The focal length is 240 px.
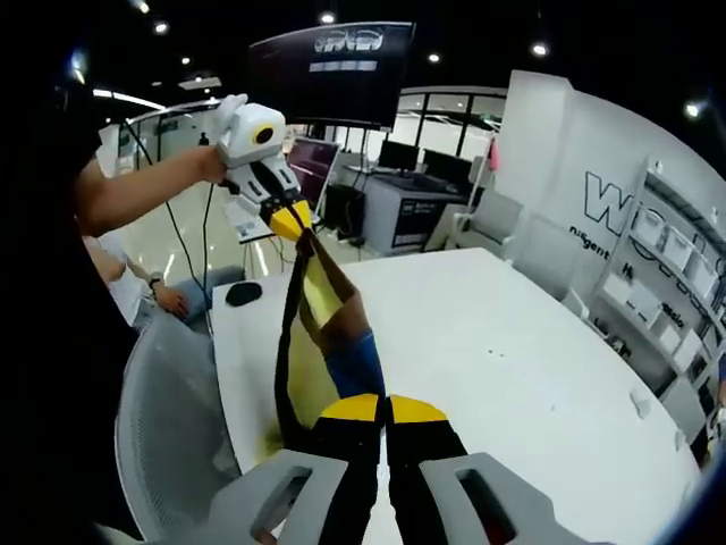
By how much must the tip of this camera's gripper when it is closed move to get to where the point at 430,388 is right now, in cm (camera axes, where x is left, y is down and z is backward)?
(-9.7, 15.3, -31.1)

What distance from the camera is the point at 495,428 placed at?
366 millimetres

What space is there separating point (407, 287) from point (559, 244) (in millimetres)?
1210

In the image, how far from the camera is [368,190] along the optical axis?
2.517 m

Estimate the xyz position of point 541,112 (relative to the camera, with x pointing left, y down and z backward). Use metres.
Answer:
(-1.729, -1.790, -1.567)

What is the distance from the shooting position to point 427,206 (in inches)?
92.79

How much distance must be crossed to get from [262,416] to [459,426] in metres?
0.351

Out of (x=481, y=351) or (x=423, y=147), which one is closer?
(x=481, y=351)

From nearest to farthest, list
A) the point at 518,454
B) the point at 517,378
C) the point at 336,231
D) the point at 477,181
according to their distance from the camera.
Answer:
1. the point at 518,454
2. the point at 517,378
3. the point at 477,181
4. the point at 336,231

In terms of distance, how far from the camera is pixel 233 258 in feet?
6.825

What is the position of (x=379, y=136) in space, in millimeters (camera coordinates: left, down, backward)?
(-72, -3231, -4567)

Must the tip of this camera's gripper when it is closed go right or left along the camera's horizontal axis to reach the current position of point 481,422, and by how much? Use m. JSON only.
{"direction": "right", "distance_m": 0.193}

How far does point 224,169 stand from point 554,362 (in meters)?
0.852

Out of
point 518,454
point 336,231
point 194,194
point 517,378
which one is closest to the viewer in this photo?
point 518,454

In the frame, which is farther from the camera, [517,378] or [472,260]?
[472,260]

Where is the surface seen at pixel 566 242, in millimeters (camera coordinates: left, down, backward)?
(-1227, -269, -1175)

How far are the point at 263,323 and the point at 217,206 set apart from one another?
383.8 centimetres

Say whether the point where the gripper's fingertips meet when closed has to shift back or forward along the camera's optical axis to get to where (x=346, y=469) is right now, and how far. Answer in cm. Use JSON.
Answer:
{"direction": "back", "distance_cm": 7.6}

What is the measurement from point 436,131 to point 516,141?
2076 millimetres

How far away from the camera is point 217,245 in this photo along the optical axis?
7.295 feet

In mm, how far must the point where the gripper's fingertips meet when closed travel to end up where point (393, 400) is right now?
29

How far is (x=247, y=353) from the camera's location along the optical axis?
426 millimetres

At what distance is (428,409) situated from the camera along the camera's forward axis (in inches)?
3.55

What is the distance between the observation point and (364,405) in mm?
93

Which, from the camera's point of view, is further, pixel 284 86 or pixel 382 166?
pixel 382 166

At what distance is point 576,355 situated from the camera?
1.851 ft

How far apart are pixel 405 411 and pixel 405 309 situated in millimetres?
555
